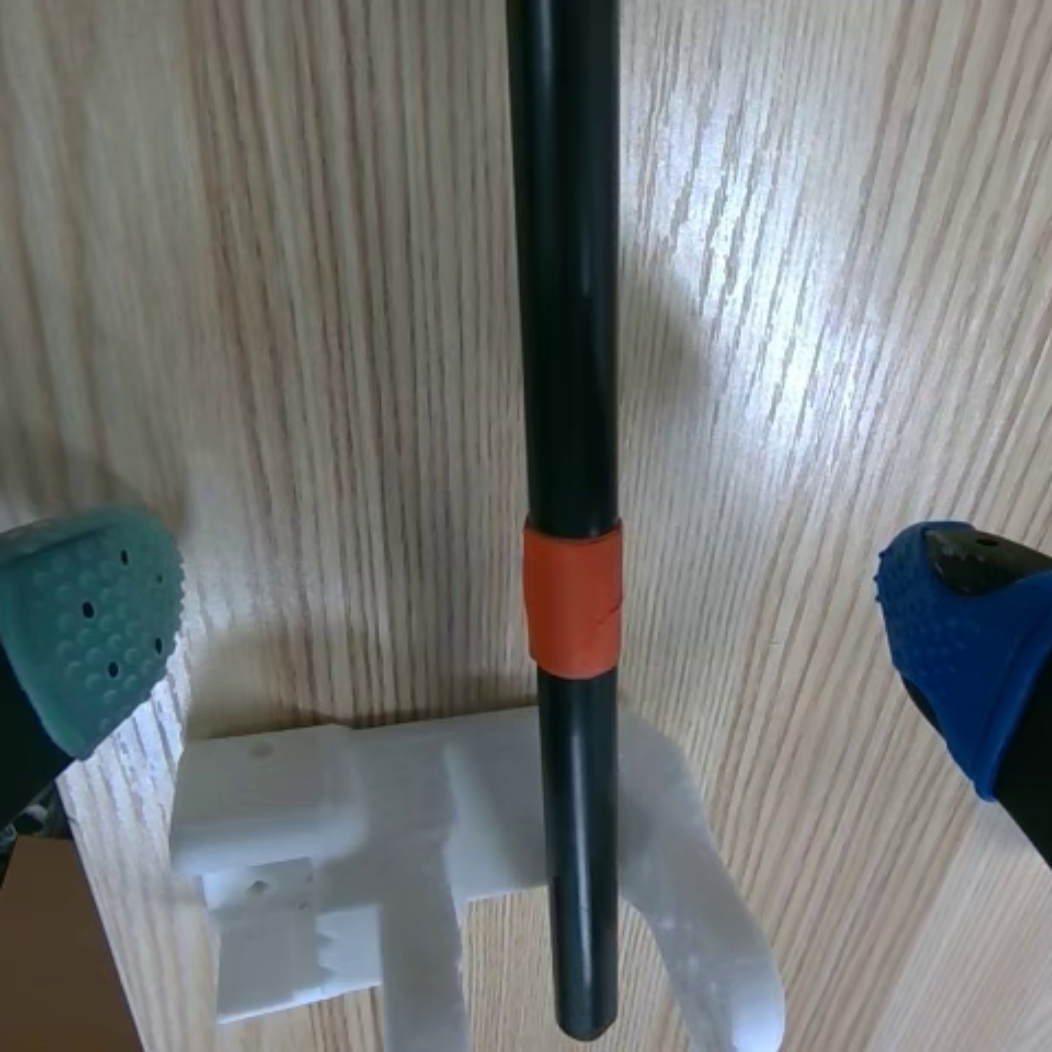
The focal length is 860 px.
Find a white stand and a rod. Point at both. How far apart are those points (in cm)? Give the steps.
White stand: at (307, 847), depth: about 12.5 cm
Rod: at (562, 283), depth: about 8.4 cm
Offset in the image plane: about 8.2 cm
Depth offset = 12.5 - 8.4 = 4.1 cm
Straight-line distance = sqrt(offset in the image plane^2 + depth offset^2) = sqrt(8.2^2 + 4.1^2) = 9.2 cm
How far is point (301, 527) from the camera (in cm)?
12.6
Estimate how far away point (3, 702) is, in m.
0.082
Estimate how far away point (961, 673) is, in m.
0.094
